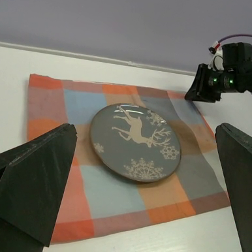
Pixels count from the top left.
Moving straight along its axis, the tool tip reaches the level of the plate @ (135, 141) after 20.6 centimetres.
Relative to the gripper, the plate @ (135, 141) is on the left.
